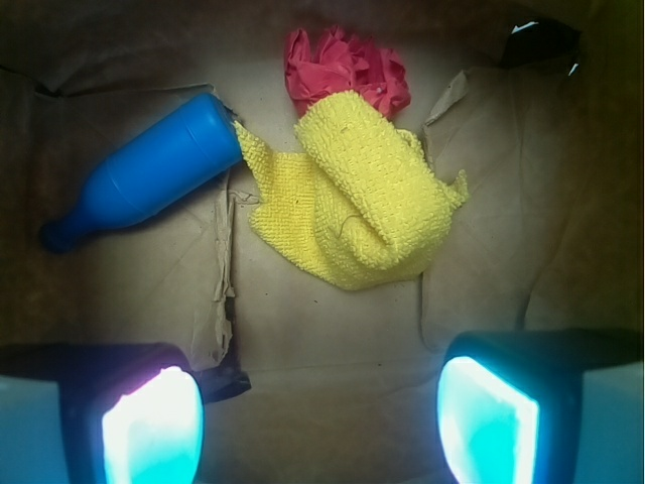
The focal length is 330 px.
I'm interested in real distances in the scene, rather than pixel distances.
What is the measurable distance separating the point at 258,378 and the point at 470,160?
15.4 cm

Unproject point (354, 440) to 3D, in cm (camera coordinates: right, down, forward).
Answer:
(2.5, 10.0, 16.9)

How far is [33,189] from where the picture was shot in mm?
153

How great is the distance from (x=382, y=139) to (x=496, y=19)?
0.311 feet

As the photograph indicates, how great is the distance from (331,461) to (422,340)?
0.079 m

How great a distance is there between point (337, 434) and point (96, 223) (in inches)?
6.17

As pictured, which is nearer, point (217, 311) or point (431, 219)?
point (431, 219)

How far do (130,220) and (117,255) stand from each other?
2.7 centimetres

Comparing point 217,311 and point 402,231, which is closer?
point 402,231

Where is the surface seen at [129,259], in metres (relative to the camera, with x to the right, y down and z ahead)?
(-0.089, 0.006, 0.164)

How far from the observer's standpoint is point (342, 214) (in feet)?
0.420

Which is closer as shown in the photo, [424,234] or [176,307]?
[424,234]

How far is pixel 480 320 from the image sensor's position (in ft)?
0.553

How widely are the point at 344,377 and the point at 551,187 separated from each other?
0.141 meters

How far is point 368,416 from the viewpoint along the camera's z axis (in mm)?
170

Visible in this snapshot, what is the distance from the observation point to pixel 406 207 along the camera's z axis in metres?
0.115

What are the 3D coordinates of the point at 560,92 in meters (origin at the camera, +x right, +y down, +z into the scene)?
(0.122, -0.074, 0.148)

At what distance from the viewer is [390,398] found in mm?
171

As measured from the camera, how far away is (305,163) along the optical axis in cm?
15.7

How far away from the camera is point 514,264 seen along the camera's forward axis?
16.6 cm

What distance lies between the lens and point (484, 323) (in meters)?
0.169
